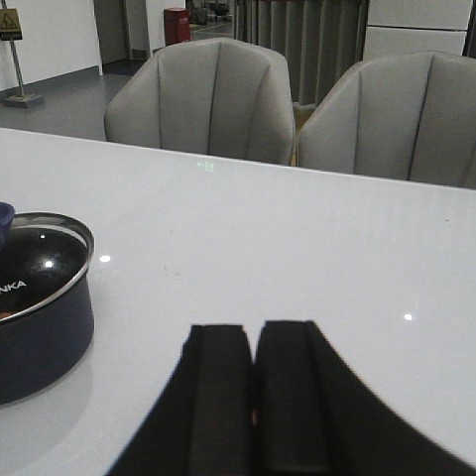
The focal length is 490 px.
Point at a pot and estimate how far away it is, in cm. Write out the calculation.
Location: (10, 314)
Edge pixels: (10, 206), (10, 401)
Apparent size = 401 - 206 = 195 px
Actual size ~ 16.3 cm
Distance from the camera = focal length * actual size / apparent size = 490 * 16.3 / 195 = 41.0 cm
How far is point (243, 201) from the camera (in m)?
0.77
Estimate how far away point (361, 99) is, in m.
1.08
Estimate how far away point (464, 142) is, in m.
1.01
